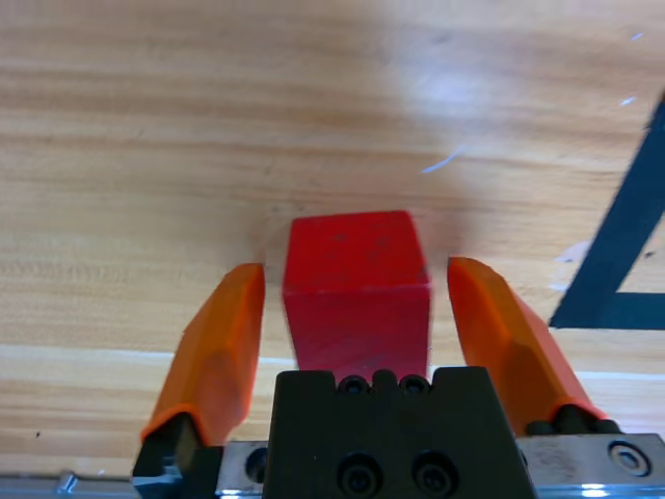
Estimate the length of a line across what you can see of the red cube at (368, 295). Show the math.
Actual span ≈ 3.9 cm
Edge pixels: (284, 301), (430, 291)
Apparent span = sqrt((430 - 284)^2 + (301 - 291)^2) = 146 px
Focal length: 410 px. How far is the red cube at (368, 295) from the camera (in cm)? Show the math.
Depth = focal length * actual span / apparent span = 410 * 3.9 / 146 = 11.0 cm
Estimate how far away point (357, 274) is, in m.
0.113
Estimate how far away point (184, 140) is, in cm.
12.5
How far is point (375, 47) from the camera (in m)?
0.109
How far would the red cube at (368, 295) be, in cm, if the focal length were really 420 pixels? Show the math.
Depth = focal length * actual span / apparent span = 420 * 3.9 / 146 = 11.2 cm
